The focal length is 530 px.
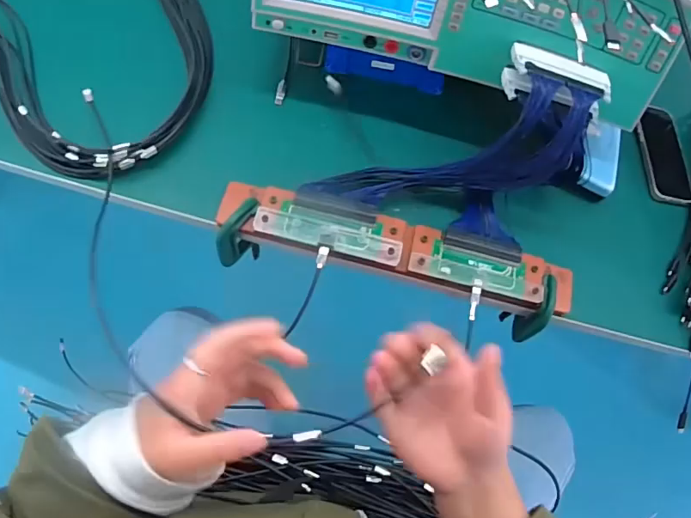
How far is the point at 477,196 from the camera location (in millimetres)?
539

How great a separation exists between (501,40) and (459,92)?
0.434 ft

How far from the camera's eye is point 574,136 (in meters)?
0.447

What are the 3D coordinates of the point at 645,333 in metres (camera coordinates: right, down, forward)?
(0.340, 0.087, 0.524)

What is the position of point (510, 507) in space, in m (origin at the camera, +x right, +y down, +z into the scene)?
(0.125, 0.185, 0.349)

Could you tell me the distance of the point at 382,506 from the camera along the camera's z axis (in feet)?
1.598

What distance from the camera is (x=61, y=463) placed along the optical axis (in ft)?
0.948

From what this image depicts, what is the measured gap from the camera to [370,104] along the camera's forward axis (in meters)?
0.569

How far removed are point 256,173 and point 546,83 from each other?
295 mm

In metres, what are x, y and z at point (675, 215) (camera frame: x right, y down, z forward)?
(0.424, -0.049, 0.577)

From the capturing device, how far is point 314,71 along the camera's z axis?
58.1 cm

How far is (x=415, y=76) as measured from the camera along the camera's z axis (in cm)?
58.4

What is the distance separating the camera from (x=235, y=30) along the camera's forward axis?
1.935 feet

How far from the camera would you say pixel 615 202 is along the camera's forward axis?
0.567 m
